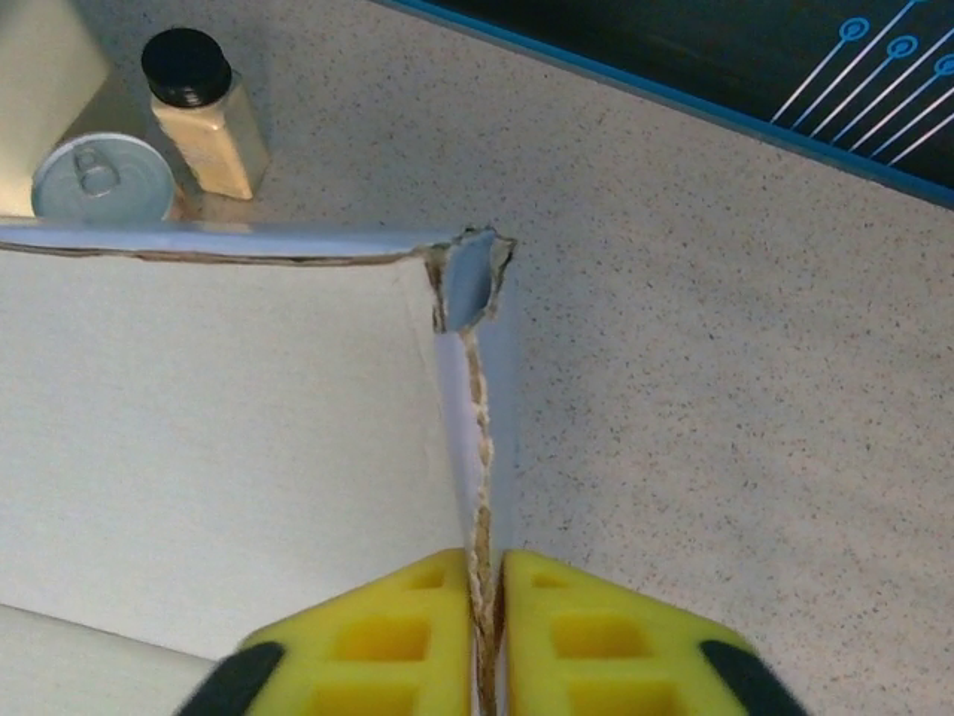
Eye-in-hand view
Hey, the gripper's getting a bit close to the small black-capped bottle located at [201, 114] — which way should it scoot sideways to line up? left
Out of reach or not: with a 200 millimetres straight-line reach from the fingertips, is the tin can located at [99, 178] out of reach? Yep
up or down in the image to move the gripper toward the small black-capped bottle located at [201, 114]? up
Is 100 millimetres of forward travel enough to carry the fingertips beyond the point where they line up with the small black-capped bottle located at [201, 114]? Nope
